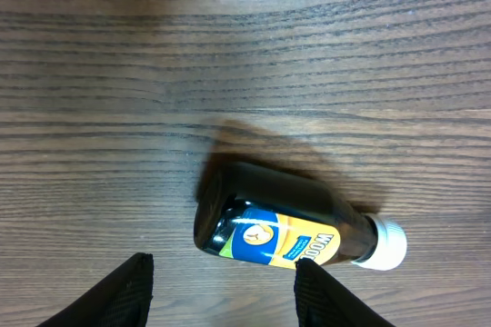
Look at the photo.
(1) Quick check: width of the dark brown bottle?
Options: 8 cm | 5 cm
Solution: 5 cm
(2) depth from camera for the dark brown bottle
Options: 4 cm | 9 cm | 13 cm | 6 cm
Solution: 13 cm
